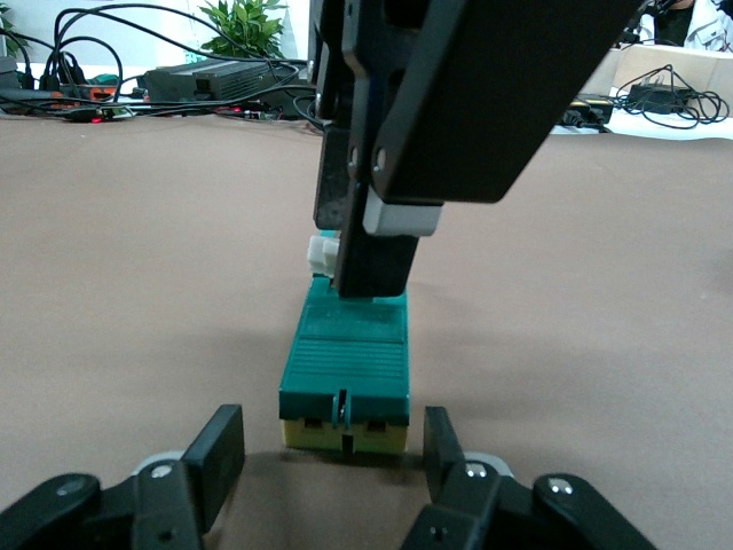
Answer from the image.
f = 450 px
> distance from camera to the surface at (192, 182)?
roughly 15.7 in
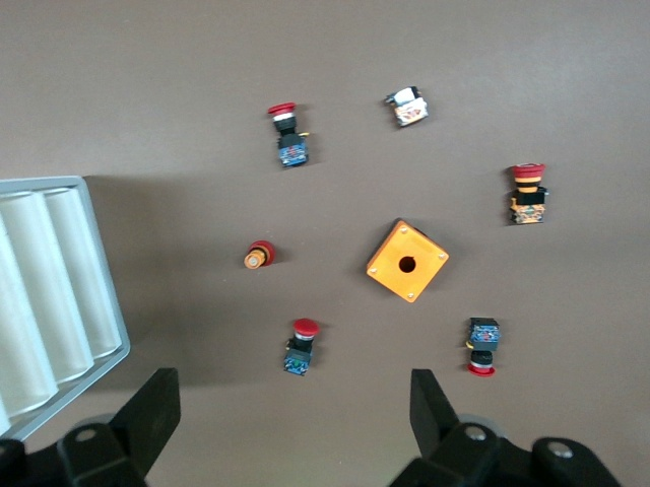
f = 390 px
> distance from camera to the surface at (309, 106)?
roughly 20.4 in
